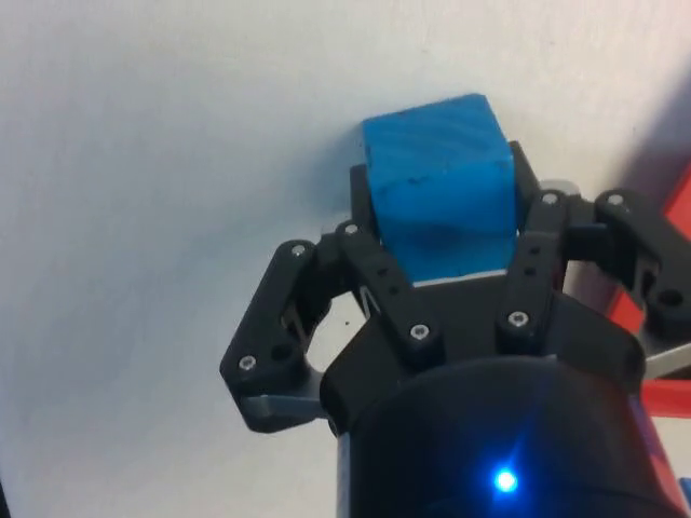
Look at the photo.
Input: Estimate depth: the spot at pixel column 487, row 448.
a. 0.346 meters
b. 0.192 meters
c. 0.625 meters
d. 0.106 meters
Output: d
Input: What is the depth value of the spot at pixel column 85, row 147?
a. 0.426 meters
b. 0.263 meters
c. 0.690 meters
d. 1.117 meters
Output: b
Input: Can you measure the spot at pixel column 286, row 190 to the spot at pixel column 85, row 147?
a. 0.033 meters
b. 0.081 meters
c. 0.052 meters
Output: b
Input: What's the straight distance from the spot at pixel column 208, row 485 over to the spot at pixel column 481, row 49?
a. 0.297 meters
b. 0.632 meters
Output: a
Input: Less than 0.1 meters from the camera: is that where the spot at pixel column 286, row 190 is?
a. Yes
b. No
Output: b
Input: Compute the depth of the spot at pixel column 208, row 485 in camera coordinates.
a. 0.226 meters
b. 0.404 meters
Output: b
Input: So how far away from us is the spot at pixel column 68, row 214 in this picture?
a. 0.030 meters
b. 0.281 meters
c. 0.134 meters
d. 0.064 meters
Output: b
